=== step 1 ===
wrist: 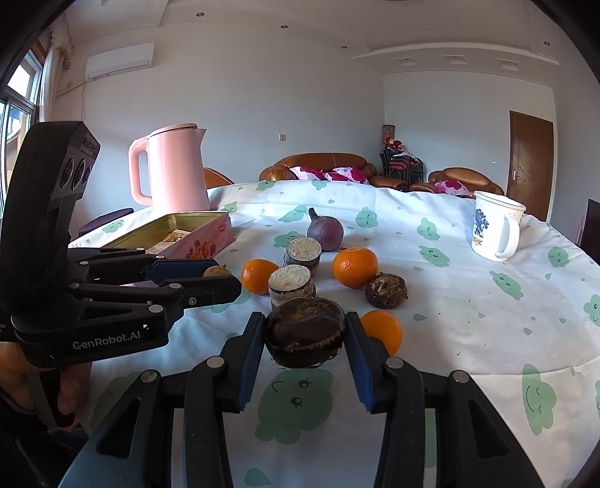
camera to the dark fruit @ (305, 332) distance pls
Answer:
approx. 9.9 centimeters
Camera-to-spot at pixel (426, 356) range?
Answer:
approx. 14.3 centimeters
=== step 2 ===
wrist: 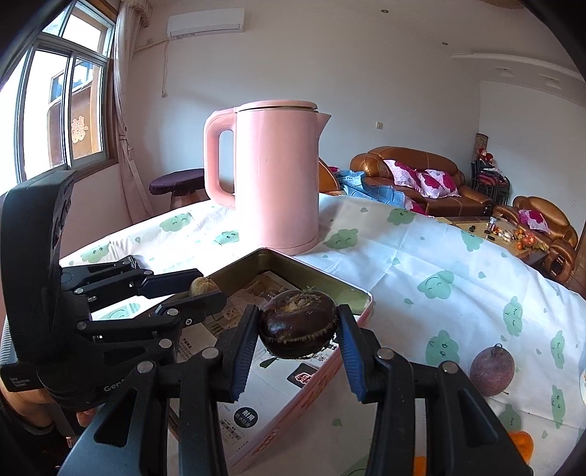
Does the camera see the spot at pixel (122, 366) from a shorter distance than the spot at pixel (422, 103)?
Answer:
yes
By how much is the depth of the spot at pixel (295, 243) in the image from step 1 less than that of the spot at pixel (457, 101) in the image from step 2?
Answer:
216.0 centimeters
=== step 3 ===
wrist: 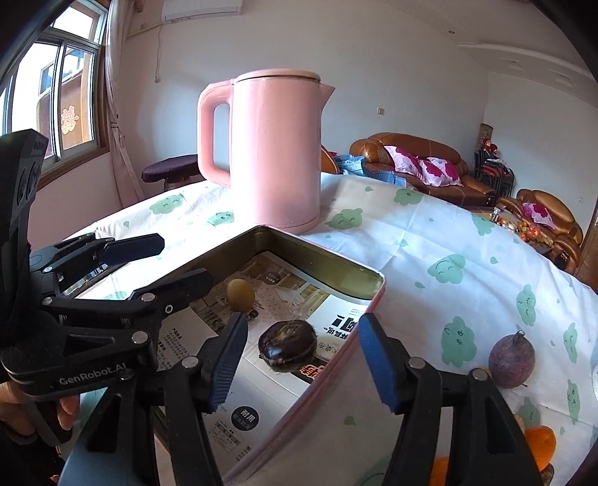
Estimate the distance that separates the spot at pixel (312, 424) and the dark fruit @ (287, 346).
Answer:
approx. 6.0 centimeters
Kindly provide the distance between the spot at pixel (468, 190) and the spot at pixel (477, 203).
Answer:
approx. 22.2 centimeters
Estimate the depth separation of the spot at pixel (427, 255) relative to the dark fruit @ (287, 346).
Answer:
approx. 14.4 centimeters
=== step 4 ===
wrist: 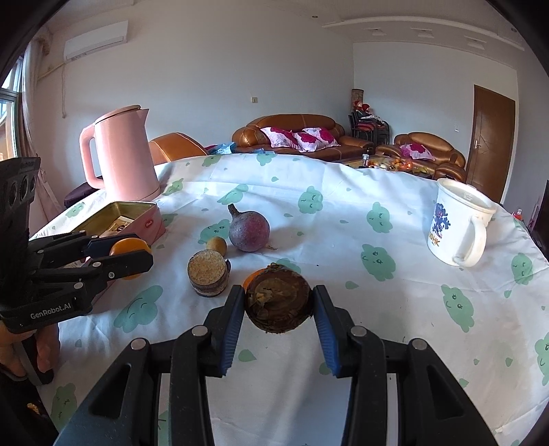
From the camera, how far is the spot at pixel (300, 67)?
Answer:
approx. 266.4 centimeters
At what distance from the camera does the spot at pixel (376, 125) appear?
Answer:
approx. 317.6 centimeters
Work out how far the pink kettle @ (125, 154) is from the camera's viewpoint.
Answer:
approx. 33.7 centimeters
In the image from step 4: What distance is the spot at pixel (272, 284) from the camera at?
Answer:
approx. 11.0 centimeters
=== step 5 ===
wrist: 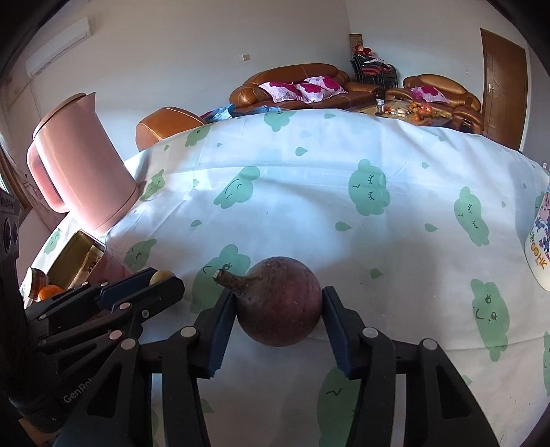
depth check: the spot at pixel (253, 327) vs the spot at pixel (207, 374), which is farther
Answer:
the spot at pixel (253, 327)
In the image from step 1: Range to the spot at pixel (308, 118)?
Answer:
approx. 295.6 centimeters
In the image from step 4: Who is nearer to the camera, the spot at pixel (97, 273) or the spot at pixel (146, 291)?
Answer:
the spot at pixel (97, 273)
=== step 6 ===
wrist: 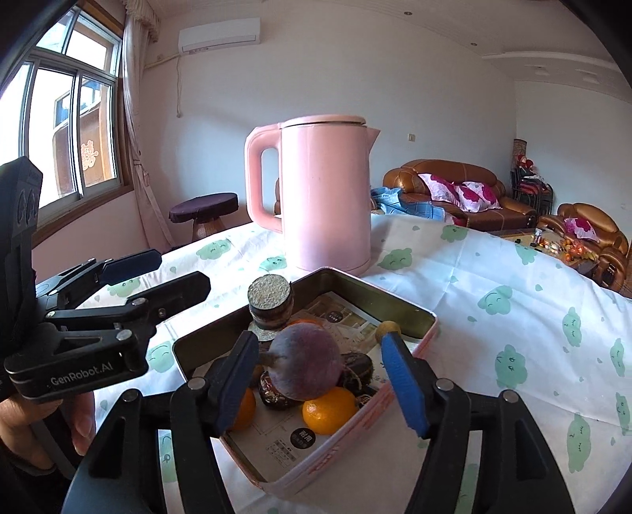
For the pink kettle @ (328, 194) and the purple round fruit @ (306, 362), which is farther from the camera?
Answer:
the pink kettle
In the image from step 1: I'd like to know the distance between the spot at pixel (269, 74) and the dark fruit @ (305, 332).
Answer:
approx. 338.9 centimeters
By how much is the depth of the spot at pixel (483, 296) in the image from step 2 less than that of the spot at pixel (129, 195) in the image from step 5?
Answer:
4.9 centimeters
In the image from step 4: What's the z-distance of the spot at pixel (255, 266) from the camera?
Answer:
approx. 23.5 centimeters
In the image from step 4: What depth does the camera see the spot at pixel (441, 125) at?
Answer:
approx. 252.3 centimeters
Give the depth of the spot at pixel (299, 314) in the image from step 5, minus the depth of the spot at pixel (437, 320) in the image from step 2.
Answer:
-13.3 centimeters
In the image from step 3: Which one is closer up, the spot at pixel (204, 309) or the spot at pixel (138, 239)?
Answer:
the spot at pixel (138, 239)
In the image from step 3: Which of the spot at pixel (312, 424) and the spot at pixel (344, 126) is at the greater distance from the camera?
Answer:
the spot at pixel (344, 126)
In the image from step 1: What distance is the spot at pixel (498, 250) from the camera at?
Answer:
approx. 26.2 centimeters
